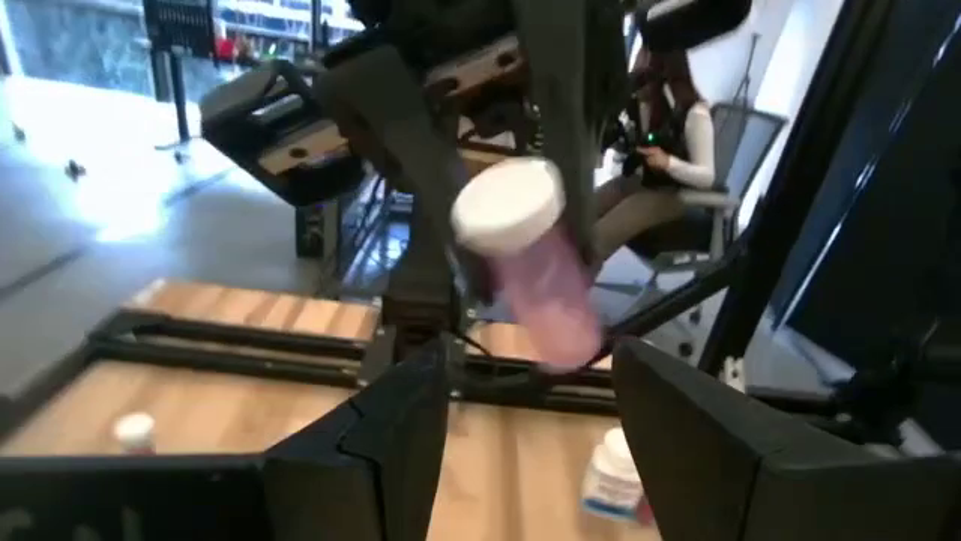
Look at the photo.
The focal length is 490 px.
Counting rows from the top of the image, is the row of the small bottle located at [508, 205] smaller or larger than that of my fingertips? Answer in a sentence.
The row number is smaller for the small bottle located at [508, 205].
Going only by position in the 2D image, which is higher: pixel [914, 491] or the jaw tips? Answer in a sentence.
The jaw tips are higher in the 2D image.
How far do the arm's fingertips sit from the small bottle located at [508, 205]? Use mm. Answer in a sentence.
The straight-line distance between the gripper tips and the small bottle located at [508, 205] is 36 mm.
